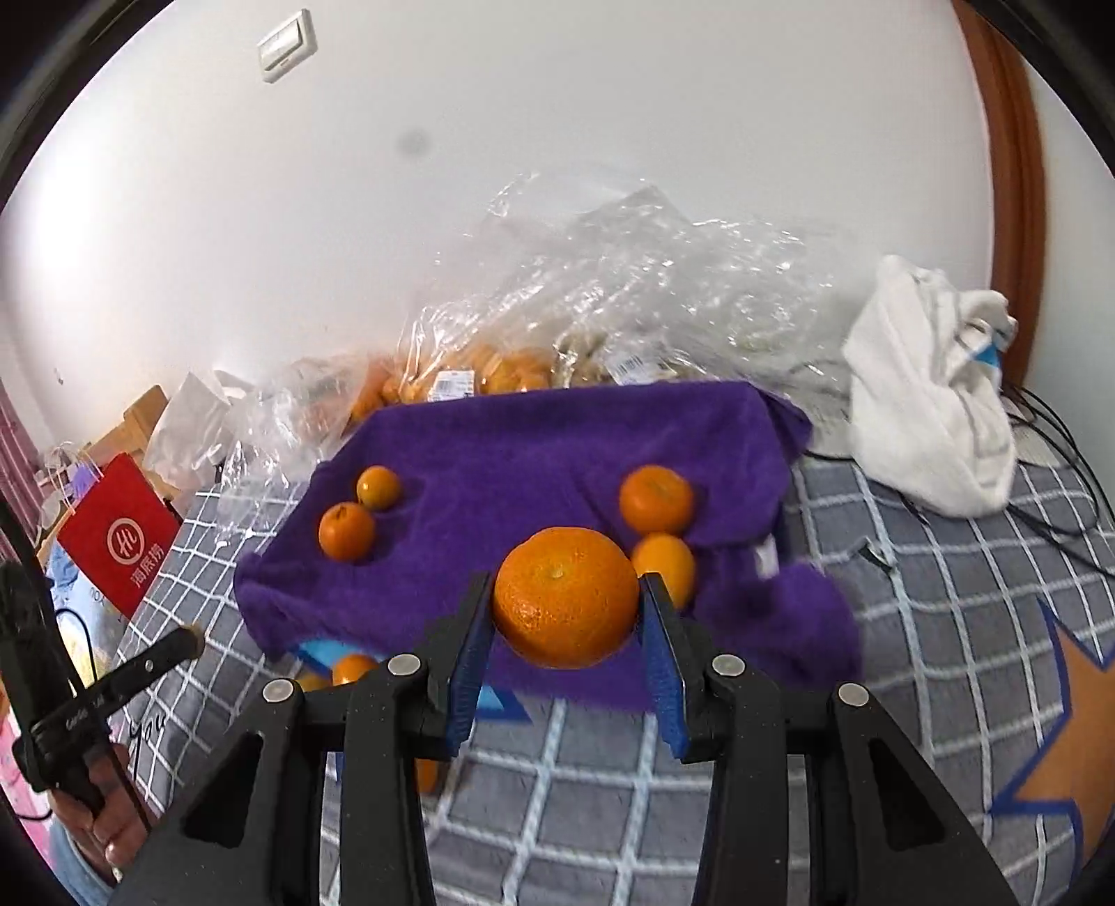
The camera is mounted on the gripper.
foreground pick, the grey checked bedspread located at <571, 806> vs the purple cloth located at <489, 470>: The grey checked bedspread
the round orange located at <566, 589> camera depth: 4 inches
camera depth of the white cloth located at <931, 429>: 7 inches
